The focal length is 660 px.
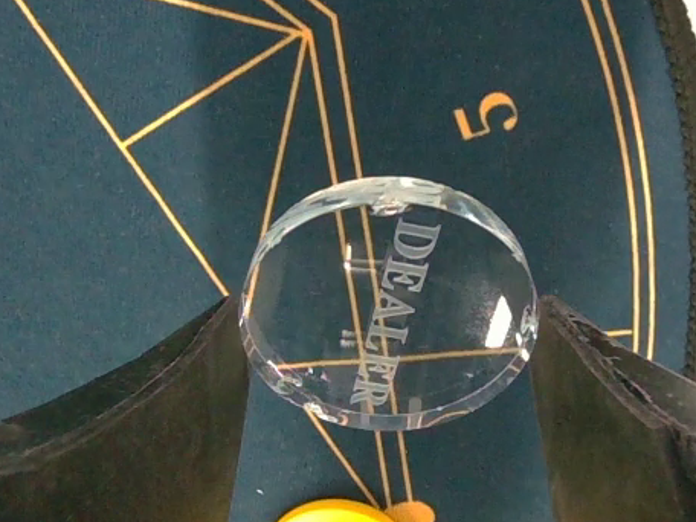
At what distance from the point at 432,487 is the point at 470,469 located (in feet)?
0.05

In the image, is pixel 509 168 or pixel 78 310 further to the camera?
pixel 78 310

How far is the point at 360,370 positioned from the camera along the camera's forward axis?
13.9cm

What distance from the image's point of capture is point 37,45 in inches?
6.99

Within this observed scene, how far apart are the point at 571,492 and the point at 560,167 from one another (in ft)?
0.32

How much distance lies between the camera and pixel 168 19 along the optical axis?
17.4cm

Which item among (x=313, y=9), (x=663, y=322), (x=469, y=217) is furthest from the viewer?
(x=663, y=322)

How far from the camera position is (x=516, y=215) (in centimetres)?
18.6

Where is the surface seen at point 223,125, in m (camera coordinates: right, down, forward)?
(-0.034, -0.037, 0.182)

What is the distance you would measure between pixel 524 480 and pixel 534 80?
126 mm

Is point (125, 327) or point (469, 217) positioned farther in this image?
point (125, 327)

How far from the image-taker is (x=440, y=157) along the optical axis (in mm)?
181

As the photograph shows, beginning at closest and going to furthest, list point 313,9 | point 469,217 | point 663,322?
point 469,217
point 313,9
point 663,322

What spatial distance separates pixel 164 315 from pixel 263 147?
59 mm

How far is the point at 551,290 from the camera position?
0.632 ft

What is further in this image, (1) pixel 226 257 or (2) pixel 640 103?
(1) pixel 226 257

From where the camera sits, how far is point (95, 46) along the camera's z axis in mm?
177

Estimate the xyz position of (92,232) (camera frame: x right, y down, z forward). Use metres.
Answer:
(-0.073, -0.008, 0.194)

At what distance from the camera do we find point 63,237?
0.638ft

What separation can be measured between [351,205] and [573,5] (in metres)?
0.09

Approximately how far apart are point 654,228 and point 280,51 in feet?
0.38

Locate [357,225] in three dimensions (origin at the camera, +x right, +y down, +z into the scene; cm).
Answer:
(0.2, -0.7, 13.0)

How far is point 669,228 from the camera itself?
7.26 inches
